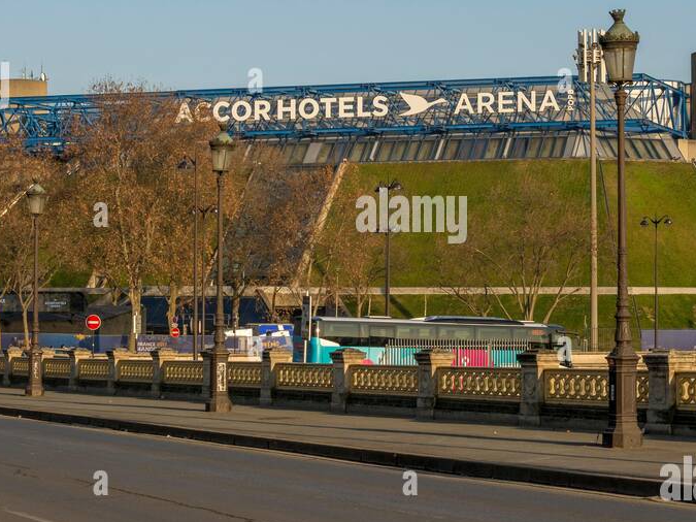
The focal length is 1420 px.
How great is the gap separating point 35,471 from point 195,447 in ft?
20.6

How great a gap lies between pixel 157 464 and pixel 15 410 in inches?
639

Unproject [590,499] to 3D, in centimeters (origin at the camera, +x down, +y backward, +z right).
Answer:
(303, -1794, 308)

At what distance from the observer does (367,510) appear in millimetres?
16407

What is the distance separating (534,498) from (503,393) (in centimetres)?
1343

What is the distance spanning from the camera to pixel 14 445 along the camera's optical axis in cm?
2672

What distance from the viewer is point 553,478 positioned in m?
20.2

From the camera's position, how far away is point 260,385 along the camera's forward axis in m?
40.6

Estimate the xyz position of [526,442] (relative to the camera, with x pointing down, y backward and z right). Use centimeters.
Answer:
(332, -2592, 327)

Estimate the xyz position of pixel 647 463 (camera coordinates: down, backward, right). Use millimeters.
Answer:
(3034, -21097, 4475)

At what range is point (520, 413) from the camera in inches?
1208

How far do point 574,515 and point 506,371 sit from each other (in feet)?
50.4

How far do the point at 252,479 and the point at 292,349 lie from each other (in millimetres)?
47271

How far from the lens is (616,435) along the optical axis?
2377cm

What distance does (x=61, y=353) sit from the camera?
56.7 metres

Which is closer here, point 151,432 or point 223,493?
point 223,493

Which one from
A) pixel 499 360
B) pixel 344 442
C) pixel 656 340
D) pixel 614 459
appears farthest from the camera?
pixel 656 340

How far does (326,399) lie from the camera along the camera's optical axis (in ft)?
124

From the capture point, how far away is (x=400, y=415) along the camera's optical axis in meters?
34.7

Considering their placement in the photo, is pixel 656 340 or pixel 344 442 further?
pixel 656 340

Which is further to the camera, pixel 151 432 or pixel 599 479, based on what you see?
pixel 151 432

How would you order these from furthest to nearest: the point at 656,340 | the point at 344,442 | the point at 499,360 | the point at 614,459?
1. the point at 656,340
2. the point at 499,360
3. the point at 344,442
4. the point at 614,459

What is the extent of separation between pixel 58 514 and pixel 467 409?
17.8 m
